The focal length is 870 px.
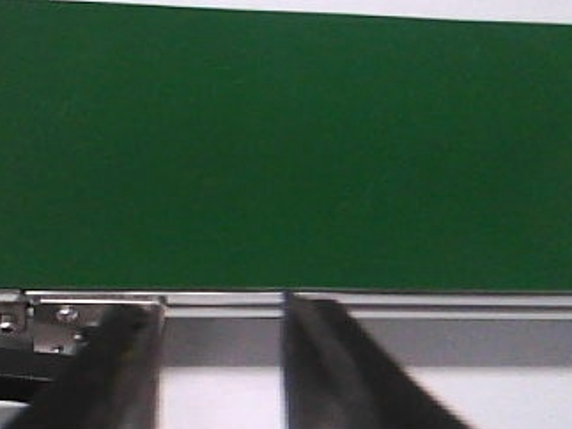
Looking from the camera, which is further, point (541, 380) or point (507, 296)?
point (541, 380)

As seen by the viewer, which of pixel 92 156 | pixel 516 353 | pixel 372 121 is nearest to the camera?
pixel 92 156

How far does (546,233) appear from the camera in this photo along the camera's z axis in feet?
1.211

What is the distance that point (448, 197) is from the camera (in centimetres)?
37.0

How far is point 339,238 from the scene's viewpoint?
34.8 centimetres

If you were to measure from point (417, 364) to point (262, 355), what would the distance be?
0.227 ft

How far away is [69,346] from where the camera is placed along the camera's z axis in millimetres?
341

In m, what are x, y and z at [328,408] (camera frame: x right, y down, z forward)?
(0.005, 0.022, 0.100)

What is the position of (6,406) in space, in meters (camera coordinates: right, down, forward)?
(-0.115, 0.079, 0.357)

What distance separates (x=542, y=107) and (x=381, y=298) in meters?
0.133

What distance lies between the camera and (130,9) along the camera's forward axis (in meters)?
0.393

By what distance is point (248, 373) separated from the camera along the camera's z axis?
0.383m

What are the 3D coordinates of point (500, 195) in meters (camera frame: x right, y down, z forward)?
(0.090, -0.008, 0.375)

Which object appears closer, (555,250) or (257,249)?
(257,249)

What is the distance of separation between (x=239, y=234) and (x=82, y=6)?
13.7 centimetres

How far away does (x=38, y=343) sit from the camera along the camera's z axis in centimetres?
33.6

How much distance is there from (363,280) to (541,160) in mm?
107

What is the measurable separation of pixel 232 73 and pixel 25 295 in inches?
5.42

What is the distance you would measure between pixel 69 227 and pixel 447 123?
173 millimetres

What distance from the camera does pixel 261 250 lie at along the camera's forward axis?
338mm

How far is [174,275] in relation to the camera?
1.066ft

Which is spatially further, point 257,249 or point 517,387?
point 517,387

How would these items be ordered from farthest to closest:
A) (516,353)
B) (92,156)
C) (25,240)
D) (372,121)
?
(516,353)
(372,121)
(92,156)
(25,240)
